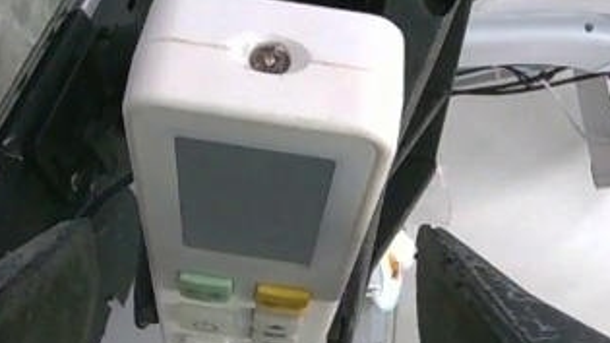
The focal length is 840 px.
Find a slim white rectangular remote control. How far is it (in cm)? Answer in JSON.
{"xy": [262, 103], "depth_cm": 10.3}
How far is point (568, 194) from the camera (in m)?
0.989
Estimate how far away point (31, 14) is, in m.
0.469
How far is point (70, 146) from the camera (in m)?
0.462
